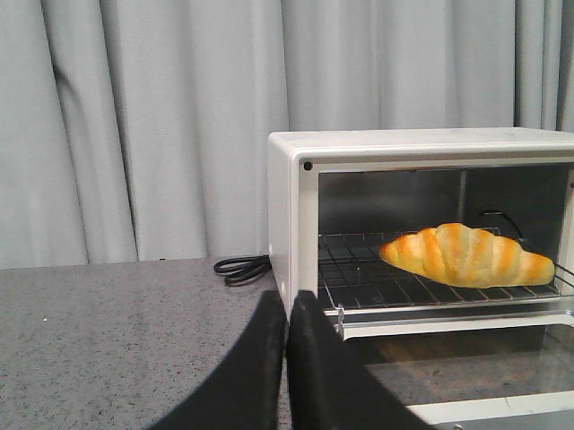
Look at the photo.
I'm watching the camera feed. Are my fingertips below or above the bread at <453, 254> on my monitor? below
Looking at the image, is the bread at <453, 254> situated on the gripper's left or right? right
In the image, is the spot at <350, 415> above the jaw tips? no
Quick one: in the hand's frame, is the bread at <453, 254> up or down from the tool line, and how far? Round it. 12 centimeters down
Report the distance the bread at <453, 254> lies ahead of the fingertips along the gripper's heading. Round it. about 26 centimeters
